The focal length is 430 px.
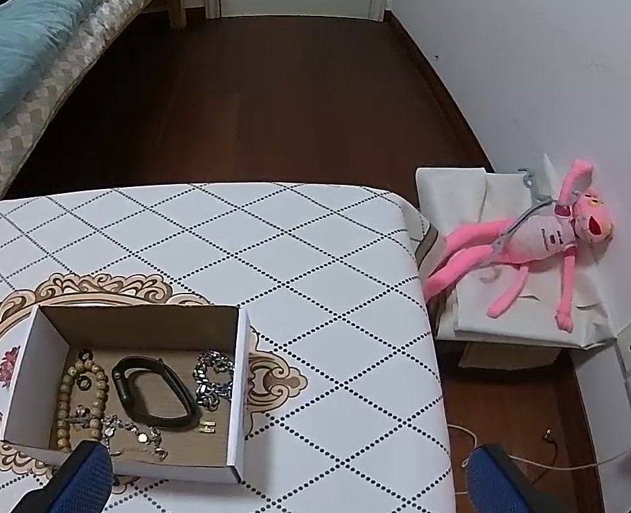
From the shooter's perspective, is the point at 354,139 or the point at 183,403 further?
the point at 354,139

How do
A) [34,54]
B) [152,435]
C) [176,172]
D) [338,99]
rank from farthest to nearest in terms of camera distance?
[338,99] > [176,172] > [34,54] > [152,435]

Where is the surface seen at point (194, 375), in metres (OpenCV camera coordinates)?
(-0.101, 0.098, 0.338)

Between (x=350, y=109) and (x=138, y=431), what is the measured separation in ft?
4.366

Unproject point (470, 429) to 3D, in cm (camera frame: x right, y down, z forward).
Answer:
(31.3, 33.1, 75.6)

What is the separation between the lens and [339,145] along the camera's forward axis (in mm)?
1293

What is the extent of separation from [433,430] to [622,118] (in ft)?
2.262

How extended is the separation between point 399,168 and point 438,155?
172 mm

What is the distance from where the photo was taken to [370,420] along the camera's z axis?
331mm

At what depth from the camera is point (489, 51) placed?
109.8 cm

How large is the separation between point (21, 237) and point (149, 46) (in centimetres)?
170.7

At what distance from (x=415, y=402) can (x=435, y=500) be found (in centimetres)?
8.6

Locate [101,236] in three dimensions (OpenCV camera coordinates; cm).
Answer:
(-23.6, -2.9, 43.4)

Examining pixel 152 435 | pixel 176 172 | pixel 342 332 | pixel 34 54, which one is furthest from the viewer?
pixel 176 172

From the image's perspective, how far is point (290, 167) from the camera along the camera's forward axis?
1209 mm

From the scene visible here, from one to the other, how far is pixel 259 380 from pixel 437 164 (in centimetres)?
110.4

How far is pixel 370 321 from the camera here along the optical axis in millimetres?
391

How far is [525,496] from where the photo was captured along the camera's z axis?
0.074 m

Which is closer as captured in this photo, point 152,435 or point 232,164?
point 152,435

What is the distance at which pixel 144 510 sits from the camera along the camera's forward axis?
266 mm

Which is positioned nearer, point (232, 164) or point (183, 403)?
point (183, 403)

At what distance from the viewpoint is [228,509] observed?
27.6 centimetres

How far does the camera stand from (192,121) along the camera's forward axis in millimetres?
1332
